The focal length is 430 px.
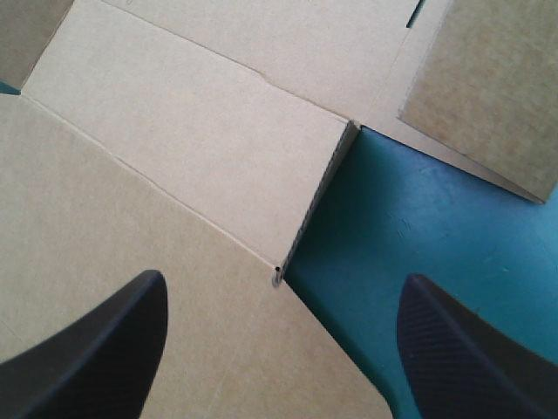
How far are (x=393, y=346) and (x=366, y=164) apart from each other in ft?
0.345

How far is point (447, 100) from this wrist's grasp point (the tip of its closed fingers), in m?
0.102

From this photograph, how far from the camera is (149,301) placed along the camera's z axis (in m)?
0.106

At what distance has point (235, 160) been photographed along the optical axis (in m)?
0.297

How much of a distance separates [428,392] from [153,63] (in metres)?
0.307

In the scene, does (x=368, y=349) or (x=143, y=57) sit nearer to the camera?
(x=368, y=349)

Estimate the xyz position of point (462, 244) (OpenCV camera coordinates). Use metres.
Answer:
(0.099, 0.030, 0.233)

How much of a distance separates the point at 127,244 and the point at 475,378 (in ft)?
0.969

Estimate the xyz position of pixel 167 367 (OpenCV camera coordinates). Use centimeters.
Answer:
(-7.8, 12.6, 30.8)

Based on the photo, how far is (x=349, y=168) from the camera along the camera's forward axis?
0.864ft

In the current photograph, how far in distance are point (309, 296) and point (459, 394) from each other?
184mm

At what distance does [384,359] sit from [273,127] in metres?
0.157

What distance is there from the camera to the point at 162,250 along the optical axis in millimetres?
318

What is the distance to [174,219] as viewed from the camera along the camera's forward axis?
315 millimetres

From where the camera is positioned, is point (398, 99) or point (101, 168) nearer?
point (398, 99)

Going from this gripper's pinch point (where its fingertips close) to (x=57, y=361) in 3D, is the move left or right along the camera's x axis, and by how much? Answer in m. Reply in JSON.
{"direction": "left", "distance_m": 0.039}

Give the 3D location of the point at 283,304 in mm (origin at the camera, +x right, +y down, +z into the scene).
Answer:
(4, 73, 273)

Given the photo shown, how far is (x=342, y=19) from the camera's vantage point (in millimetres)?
274

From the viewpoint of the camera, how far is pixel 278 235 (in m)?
0.278

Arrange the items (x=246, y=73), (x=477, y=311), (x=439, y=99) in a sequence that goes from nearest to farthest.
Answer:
(x=439, y=99) < (x=477, y=311) < (x=246, y=73)

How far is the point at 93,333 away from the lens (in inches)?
3.34

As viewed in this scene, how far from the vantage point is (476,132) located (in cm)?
17.3

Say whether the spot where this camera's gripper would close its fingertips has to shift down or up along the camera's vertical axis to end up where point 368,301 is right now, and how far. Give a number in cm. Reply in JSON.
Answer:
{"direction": "down", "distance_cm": 3.3}

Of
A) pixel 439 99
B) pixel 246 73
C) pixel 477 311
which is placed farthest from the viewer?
pixel 246 73

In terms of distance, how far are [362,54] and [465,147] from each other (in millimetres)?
116

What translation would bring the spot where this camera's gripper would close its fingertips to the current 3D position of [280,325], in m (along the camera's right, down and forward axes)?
(0.000, 0.054, 0.151)

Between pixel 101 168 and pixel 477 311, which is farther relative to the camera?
pixel 101 168
